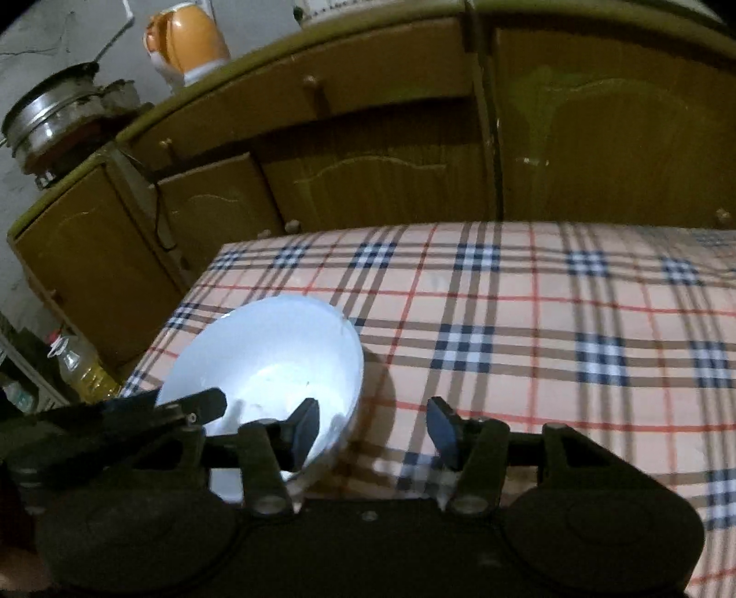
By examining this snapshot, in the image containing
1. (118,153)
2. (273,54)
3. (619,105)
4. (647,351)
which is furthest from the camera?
(118,153)

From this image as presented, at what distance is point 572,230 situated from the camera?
0.973ft

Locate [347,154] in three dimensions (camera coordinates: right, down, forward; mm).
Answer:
(-32, -253, 469)

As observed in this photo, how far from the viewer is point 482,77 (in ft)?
1.035

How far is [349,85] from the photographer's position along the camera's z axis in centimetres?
36.0

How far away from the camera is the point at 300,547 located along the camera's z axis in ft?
0.149

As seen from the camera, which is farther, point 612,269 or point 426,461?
point 612,269

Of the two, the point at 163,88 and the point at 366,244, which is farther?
the point at 163,88

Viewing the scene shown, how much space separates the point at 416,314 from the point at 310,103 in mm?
342

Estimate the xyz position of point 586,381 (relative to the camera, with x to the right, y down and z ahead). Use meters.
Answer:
(0.141, 0.037, 0.188)

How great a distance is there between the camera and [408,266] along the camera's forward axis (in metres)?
0.309

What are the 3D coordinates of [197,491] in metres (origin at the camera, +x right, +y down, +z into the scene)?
(-0.033, 0.032, 0.055)

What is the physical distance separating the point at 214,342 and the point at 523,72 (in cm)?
42.4

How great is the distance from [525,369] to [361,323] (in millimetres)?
131

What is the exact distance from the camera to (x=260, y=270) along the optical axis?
0.370 meters

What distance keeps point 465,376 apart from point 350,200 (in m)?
0.401

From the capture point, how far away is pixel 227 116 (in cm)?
44.8

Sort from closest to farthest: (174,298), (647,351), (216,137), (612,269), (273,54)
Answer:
1. (647,351)
2. (612,269)
3. (273,54)
4. (216,137)
5. (174,298)

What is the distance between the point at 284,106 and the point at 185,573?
520 millimetres

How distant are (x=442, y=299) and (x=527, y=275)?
7.6 centimetres

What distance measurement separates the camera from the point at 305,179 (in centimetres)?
52.7

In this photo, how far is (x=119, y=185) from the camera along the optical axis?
2.057ft
